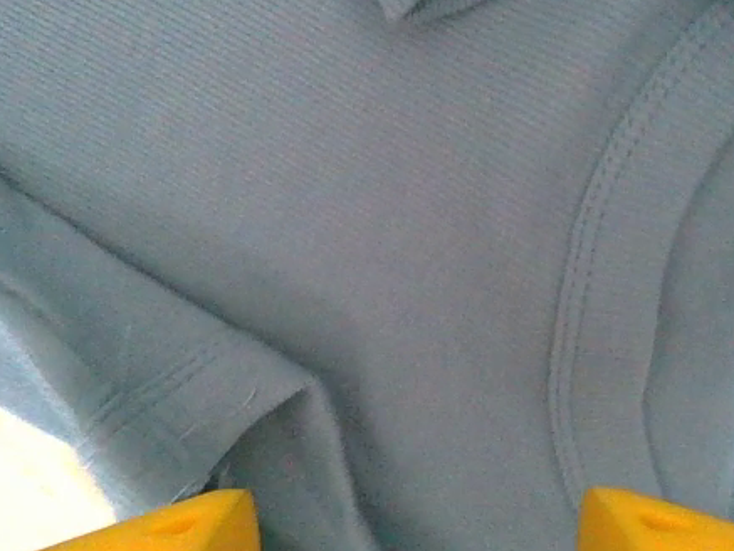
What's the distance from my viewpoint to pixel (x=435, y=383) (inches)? About 5.9 in
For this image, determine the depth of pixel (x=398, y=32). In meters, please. About 0.135 m
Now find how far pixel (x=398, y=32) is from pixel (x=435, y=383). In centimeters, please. About 7.6 cm
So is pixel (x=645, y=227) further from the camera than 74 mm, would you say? Yep
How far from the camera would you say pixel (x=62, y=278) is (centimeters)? About 15.2 cm
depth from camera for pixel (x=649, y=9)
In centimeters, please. About 12.5 cm
